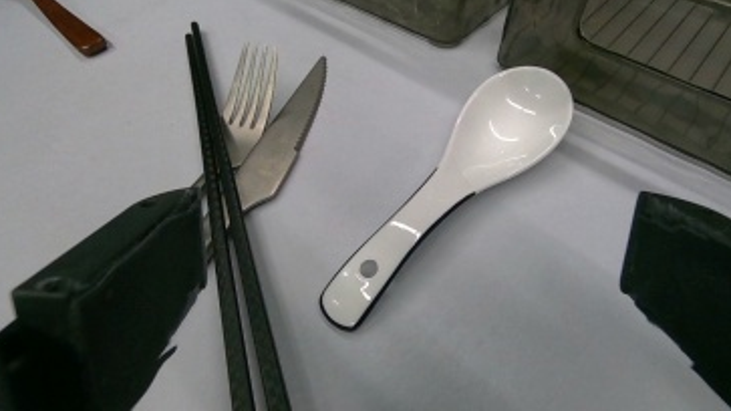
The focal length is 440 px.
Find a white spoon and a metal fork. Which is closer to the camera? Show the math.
White spoon: pixel (506, 125), depth ≈ 18.1 cm
Metal fork: pixel (248, 87), depth ≈ 20.5 cm
Depths: 18.1 < 20.5
Answer: white spoon
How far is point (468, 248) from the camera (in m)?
0.16
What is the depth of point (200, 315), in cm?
14.8
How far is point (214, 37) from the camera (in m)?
0.26
